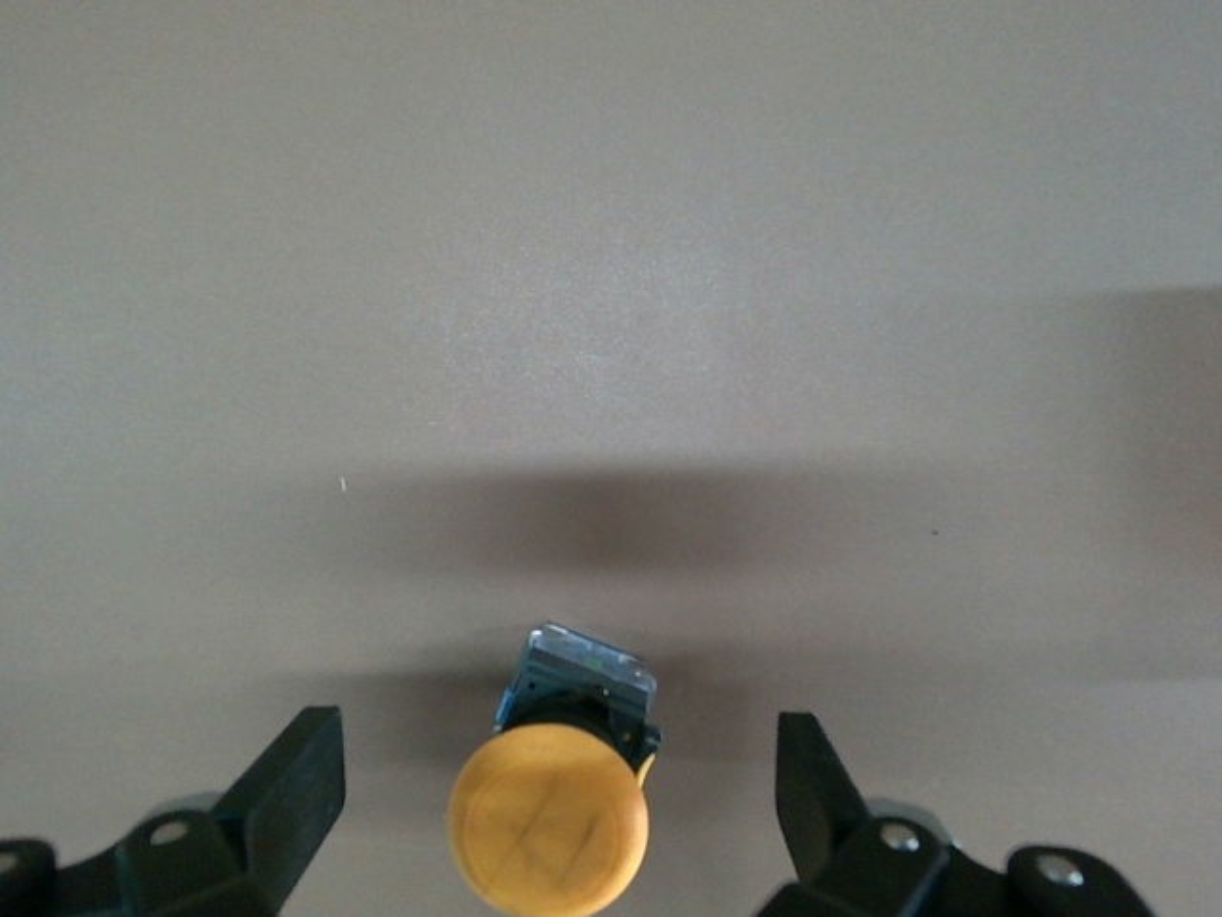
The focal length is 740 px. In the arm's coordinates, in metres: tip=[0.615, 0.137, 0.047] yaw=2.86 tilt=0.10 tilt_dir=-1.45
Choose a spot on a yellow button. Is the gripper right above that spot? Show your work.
Yellow button: pixel (548, 816)
Going straight down, the gripper lands at: (567, 730)
Offset right in the image ≈ -0.001 m
Offset up in the image ≈ -0.007 m
Image right, in the arm's axes = (cos(yaw), sin(yaw)) = (cos(2.86), sin(2.86)) = (-0.961, 0.278)
Image up, in the arm's axes = (-sin(yaw), cos(yaw)) = (-0.278, -0.961)
Move = offset right × image right + offset up × image up = -0.001 × (-0.961, 0.278) + (-0.007) × (-0.278, -0.961) = (0.003, 0.006) m
New position = tip + move = (0.615, 0.137) + (0.003, 0.006) = (0.618, 0.143) m
Length of the move = √(0.003² + 0.006²) = 0.007 m
Lined up (within 0.02 m)? 0.007 < 0.02, so yes
